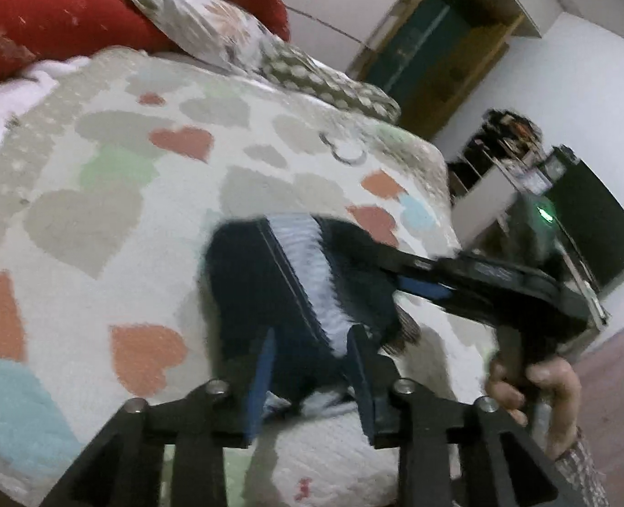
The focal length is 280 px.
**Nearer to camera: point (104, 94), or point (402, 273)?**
Point (402, 273)

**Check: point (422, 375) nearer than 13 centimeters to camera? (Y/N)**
N

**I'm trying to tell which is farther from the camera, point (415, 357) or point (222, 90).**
Point (222, 90)

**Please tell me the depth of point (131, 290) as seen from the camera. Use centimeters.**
18.7 centimeters

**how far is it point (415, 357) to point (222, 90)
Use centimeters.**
55.1 centimeters

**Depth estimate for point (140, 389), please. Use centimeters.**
14.8 centimeters

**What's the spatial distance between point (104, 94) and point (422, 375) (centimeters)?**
59.9 centimeters

